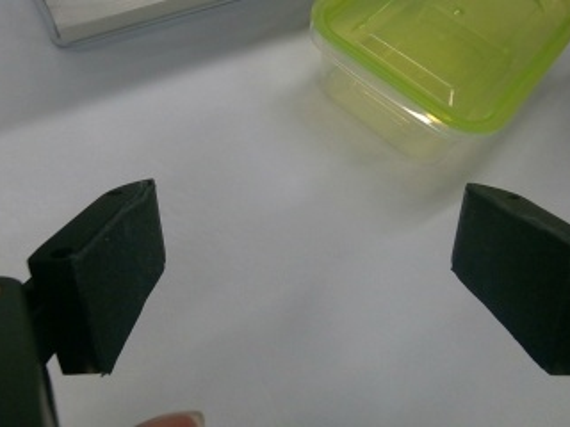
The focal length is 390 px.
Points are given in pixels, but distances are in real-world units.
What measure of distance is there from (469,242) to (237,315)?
0.361ft

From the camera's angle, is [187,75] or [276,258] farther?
[187,75]

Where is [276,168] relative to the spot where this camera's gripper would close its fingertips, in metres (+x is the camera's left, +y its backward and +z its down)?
(0.009, -0.104, -0.020)

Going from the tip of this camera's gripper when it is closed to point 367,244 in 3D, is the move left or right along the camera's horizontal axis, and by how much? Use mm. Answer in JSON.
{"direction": "right", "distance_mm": 38}

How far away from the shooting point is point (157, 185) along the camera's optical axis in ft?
0.650

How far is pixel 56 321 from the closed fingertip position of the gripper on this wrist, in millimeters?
64

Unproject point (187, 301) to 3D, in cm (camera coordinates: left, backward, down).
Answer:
(4.4, -17.6, 4.0)

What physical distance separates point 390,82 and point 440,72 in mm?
78

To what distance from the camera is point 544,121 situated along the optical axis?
250 millimetres

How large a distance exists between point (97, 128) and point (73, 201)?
4.5cm

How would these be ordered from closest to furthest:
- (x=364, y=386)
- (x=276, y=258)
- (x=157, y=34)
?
(x=364, y=386) → (x=276, y=258) → (x=157, y=34)

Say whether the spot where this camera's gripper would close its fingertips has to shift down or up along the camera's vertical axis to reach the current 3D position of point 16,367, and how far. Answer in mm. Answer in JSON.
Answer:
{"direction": "down", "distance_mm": 26}

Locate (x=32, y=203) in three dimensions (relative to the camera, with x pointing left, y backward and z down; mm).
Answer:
(123, -186, -5)

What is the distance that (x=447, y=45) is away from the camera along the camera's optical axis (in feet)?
0.853

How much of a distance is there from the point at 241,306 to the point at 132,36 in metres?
0.181

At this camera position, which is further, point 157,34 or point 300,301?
point 157,34

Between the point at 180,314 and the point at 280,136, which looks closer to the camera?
the point at 180,314

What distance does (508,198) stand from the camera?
0.092 metres

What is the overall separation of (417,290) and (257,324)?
0.081 metres

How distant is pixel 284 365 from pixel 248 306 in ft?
0.099

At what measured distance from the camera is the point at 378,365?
0.569 ft

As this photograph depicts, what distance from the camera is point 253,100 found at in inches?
9.02

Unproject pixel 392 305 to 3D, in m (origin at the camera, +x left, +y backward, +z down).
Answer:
(-0.052, -0.186, 0.044)

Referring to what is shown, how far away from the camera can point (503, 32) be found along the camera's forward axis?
26.6 cm

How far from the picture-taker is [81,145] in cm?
20.3

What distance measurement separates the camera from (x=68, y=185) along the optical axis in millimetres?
192

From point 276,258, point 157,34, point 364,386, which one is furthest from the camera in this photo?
point 157,34
